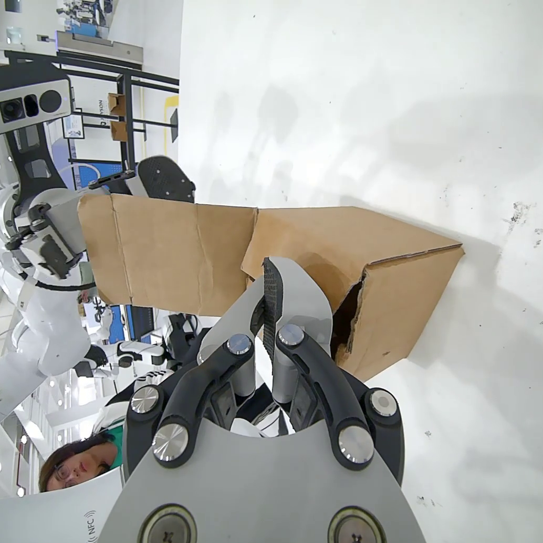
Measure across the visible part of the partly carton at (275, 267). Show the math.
Actual size ≈ 22.3 cm
Edges: (79, 207), (430, 315)
Apparent size = √((430 - 79)² + (315 - 207)²) = 367 px
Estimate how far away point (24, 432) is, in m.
3.764
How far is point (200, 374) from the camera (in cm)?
7.3
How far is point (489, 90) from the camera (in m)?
0.106
